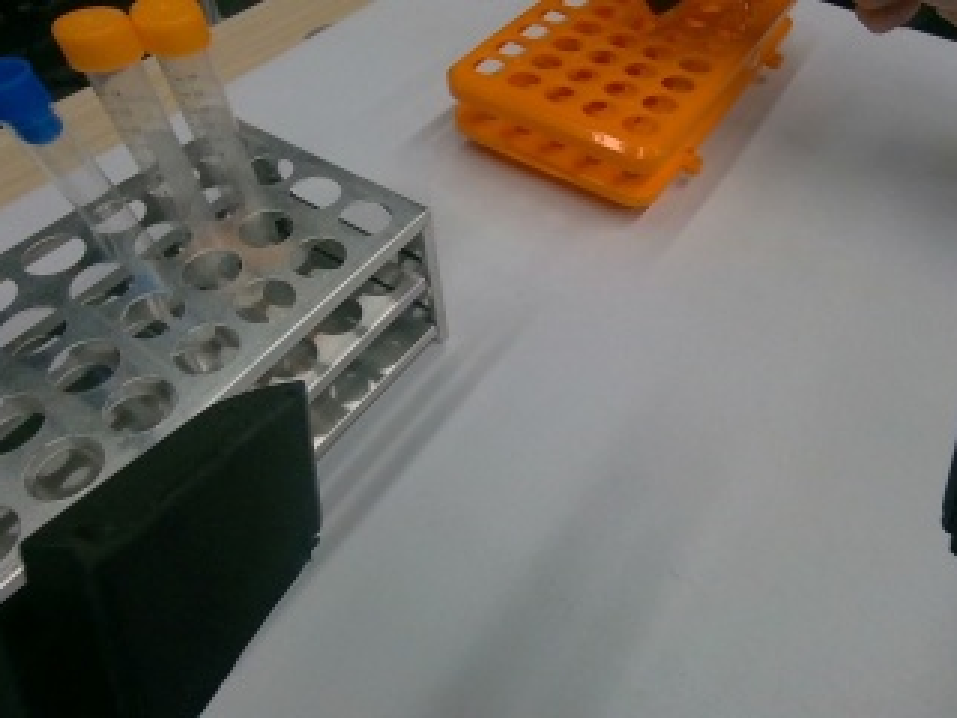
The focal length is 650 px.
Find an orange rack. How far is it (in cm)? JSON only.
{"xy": [596, 91], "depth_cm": 33.2}
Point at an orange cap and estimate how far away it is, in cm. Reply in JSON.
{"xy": [168, 37], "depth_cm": 20.2}
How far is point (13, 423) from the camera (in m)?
0.177
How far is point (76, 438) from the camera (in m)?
0.174
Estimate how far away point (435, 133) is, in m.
0.380
